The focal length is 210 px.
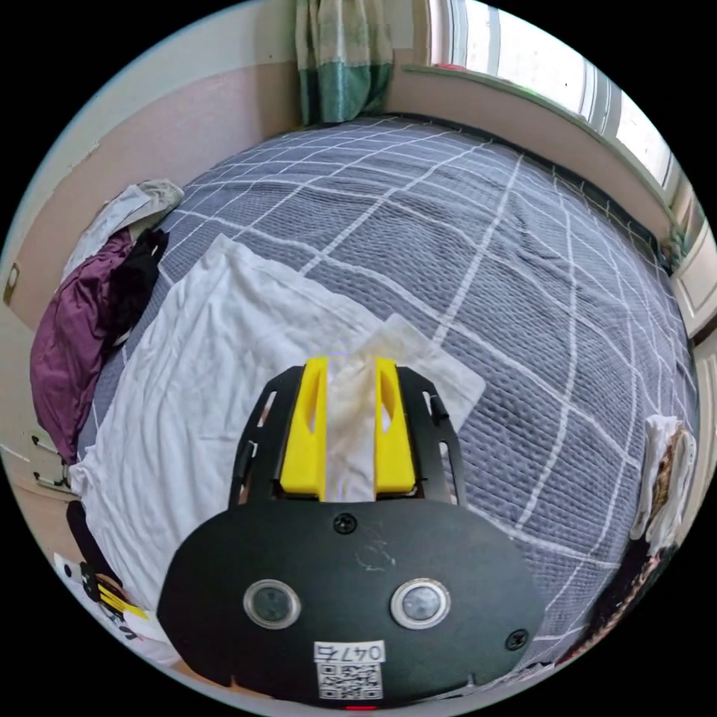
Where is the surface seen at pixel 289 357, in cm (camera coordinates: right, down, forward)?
(-7.6, -0.7, 21.7)

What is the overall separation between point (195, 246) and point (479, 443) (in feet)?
1.937

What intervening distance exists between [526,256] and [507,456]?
13.37 inches

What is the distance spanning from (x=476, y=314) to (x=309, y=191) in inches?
16.27

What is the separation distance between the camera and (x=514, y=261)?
271 millimetres

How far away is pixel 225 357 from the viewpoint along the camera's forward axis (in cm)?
22.2

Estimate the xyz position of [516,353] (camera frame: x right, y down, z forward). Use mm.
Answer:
(193, -13, 217)

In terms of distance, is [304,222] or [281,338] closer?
[281,338]

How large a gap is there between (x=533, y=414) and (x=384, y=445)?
8.90 inches

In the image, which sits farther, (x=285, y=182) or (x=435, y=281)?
(x=285, y=182)

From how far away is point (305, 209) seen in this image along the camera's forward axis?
12.64 inches

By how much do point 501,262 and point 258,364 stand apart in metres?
0.381

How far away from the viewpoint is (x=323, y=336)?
225mm

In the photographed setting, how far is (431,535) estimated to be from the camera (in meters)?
0.041

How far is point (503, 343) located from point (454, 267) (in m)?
0.126

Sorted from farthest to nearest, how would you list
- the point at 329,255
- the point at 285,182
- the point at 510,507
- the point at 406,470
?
the point at 285,182 > the point at 329,255 > the point at 510,507 > the point at 406,470

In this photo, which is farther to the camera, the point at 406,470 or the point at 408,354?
the point at 408,354

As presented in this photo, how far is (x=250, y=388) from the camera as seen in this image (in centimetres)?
21.0

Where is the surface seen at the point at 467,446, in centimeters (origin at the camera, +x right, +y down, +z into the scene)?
(10.8, 8.2, 18.5)

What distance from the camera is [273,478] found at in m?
0.060

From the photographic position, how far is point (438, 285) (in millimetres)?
251

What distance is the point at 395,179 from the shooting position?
35.3 centimetres

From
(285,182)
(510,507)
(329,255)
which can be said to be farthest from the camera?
(285,182)
